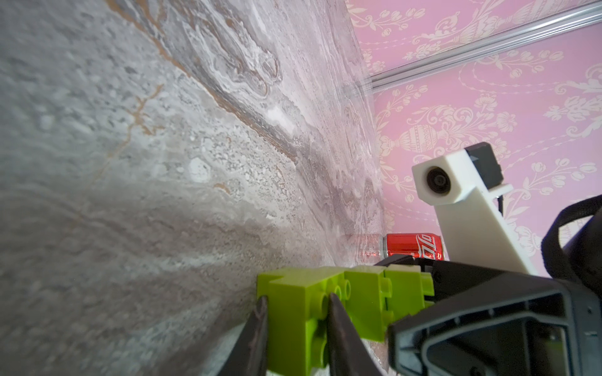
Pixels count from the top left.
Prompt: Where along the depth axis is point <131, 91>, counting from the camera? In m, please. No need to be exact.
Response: The depth is 0.07 meters.

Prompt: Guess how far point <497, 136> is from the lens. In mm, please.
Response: Around 546 millimeters.

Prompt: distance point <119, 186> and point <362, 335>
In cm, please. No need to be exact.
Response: Roughly 13 centimeters.

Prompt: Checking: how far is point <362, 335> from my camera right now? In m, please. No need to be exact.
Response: 0.11 meters, roughly.

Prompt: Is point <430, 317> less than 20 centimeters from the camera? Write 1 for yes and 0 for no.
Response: 1

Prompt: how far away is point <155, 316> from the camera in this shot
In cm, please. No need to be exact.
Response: It's 7 centimeters away.

